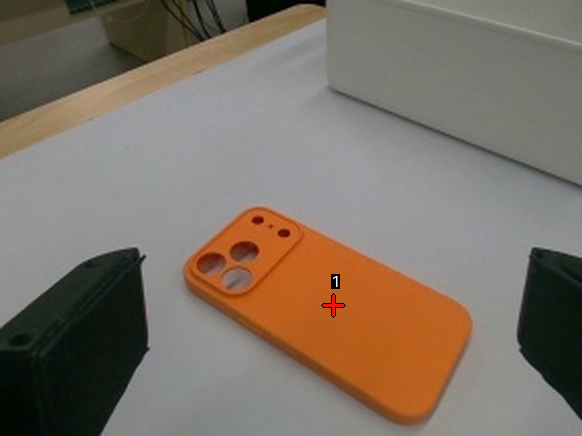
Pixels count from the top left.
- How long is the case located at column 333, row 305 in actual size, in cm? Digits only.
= 15
